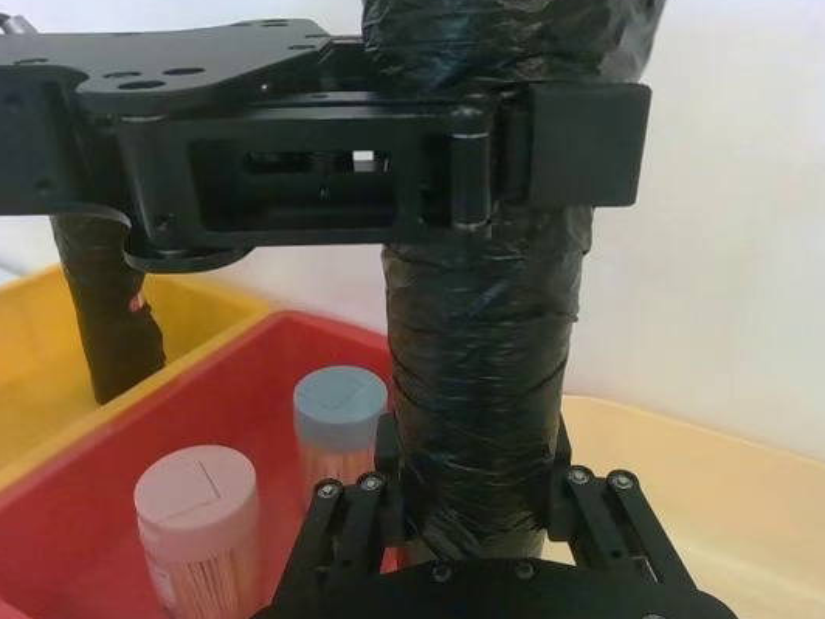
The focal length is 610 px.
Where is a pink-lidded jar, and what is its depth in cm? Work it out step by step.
Position in the image: (196, 497)
Opposite edges: (146, 553), (258, 539)
Apparent size = sqrt((258 - 146)^2 + (553 - 539)^2) = 113 px
Real size ≈ 4.6 cm
Distance = focal length * real size / apparent size = 610 * 4.6 / 113 = 24.8 cm
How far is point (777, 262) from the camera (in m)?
0.300
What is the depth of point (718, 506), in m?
0.344
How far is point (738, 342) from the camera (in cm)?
32.3
